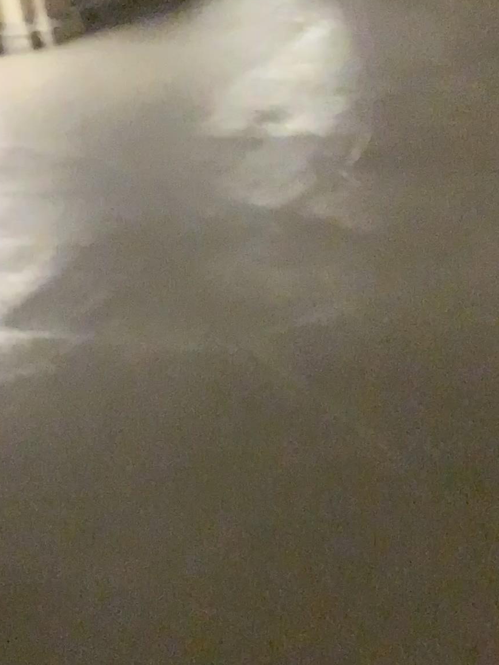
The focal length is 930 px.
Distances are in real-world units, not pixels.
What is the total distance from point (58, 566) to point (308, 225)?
78.0 inches

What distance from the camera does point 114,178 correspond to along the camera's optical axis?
14.6 ft

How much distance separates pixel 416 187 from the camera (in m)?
3.87

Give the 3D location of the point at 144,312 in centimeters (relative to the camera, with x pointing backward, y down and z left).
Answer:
(-306, -7, 35)

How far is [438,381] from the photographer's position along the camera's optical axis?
8.07 ft

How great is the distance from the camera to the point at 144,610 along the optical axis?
1.81 metres

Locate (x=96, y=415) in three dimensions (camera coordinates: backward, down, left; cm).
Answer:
(-250, 23, 41)

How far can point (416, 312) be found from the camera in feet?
9.30

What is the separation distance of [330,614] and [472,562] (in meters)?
0.31

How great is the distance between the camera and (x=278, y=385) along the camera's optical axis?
2529mm

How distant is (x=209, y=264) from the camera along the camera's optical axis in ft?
11.0

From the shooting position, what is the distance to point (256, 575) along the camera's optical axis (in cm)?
187

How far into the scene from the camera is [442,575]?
1.82 meters

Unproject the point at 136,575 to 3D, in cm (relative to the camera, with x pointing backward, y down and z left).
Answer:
(-191, 50, 23)
